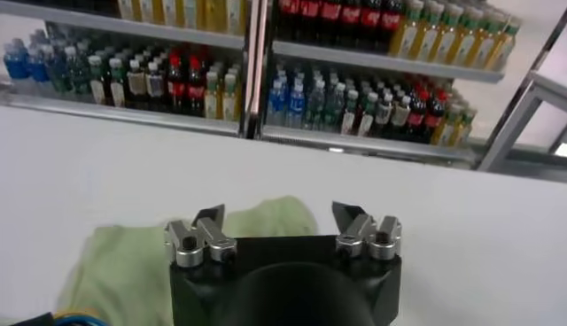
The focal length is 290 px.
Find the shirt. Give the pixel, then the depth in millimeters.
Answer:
[124, 265], 309 millimeters

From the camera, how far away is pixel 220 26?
0.918 meters

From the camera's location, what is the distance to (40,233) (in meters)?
0.333

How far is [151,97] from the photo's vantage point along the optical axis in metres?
1.025

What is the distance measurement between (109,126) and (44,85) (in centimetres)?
73.2

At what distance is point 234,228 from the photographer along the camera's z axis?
371 millimetres

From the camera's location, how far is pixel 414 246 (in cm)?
38.0

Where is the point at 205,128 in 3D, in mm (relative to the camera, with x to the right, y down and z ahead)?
(-258, -113, 929)

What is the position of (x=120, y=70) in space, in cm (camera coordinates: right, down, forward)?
(-57.2, -32.3, 99.4)

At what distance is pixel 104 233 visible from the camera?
341mm

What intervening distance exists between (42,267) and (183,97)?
0.821 meters

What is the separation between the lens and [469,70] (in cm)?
90.0

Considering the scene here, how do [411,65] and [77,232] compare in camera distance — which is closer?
[77,232]

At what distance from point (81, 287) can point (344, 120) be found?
89.1 cm

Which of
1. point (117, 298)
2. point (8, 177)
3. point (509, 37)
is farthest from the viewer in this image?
point (509, 37)

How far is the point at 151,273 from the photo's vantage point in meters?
0.306

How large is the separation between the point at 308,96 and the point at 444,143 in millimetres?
511

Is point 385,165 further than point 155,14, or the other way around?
point 155,14
